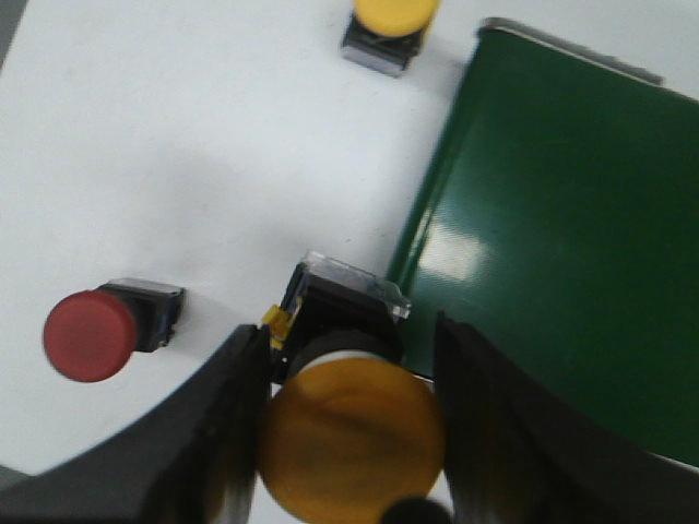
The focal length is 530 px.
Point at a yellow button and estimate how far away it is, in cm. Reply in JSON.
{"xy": [394, 19], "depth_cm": 22.6}
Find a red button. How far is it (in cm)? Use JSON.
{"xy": [91, 330], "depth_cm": 22.7}
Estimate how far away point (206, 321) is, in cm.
30.4
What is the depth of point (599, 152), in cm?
23.6
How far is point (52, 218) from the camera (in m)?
0.301
